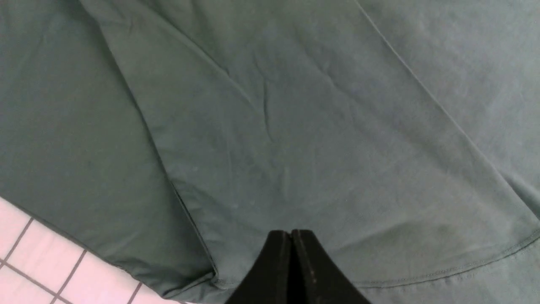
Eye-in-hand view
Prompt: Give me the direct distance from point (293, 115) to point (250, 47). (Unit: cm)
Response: 6.4

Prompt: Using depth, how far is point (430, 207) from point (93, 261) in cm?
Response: 25.4

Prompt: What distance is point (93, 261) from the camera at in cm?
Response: 28.6

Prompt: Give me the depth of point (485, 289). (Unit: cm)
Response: 28.0

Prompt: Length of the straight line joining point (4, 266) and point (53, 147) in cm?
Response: 9.6

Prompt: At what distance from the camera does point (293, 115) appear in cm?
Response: 29.5

